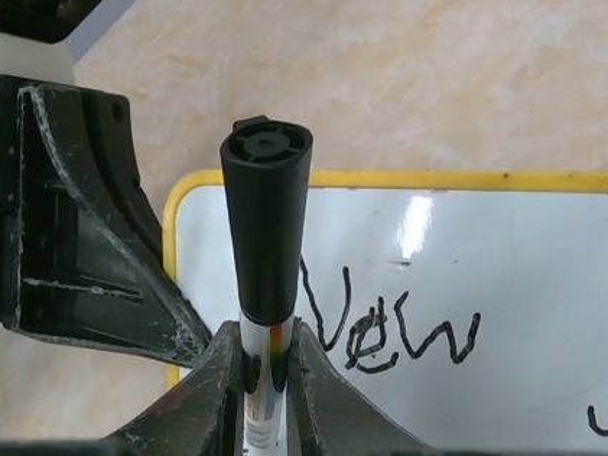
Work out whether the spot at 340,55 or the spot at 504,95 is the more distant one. The spot at 340,55.
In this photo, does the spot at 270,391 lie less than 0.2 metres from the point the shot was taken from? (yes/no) Yes.
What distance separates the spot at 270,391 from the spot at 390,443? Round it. Around 0.06 metres.
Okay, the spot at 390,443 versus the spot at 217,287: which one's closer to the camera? The spot at 390,443.
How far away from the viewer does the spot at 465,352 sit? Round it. Around 0.17 metres.
